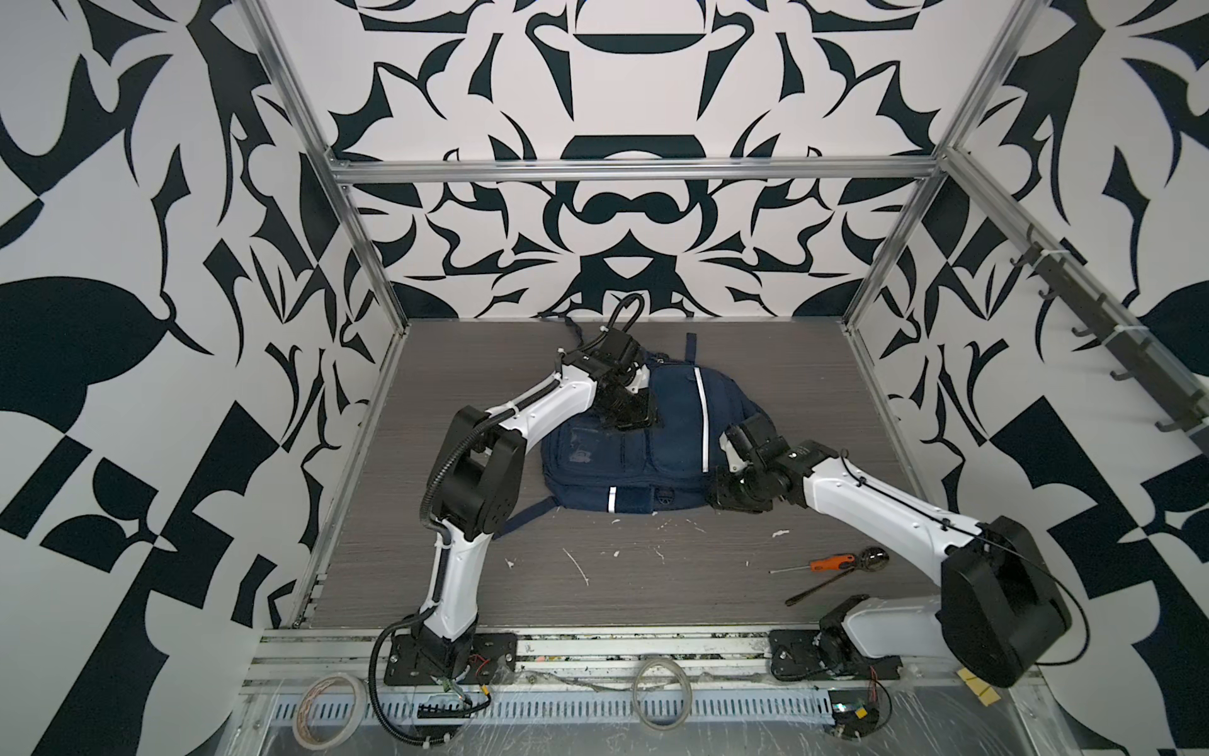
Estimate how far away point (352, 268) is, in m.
1.083
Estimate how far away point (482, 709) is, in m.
0.713
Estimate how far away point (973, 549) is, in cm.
46.0
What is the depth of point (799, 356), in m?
1.216
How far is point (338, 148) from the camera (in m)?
0.941
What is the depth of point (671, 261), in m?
1.163
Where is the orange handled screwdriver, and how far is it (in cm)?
(825, 564), 84.4 cm
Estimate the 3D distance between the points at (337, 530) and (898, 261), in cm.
133.9
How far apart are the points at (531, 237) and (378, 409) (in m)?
0.535
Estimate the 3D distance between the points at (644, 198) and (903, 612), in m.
0.848
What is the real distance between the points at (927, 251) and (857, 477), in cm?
70.1
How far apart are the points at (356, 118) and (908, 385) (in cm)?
125.3
